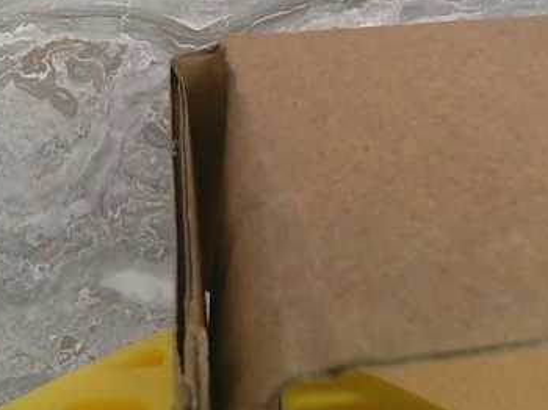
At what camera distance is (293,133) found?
0.280ft

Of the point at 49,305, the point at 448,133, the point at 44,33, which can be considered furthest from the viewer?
the point at 44,33

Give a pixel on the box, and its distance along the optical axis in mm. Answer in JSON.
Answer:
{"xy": [439, 187], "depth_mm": 78}

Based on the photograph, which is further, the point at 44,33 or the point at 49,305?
the point at 44,33

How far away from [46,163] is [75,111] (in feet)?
0.099

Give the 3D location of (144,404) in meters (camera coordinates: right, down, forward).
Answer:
(-0.015, 0.023, 0.072)

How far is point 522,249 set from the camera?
0.071 m

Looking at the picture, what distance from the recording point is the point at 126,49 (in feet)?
0.959

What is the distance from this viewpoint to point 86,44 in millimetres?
292

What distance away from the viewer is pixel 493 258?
0.070 metres

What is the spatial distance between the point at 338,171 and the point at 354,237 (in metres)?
0.011

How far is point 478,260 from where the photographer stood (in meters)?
0.070

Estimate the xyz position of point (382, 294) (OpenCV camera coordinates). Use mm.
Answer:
(11, 9, 66)

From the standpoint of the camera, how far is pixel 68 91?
0.275 metres

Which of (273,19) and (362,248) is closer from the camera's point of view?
(362,248)

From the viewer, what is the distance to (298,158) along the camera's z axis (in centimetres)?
8.1

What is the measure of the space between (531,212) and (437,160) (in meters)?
0.013

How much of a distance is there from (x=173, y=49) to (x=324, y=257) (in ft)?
0.809
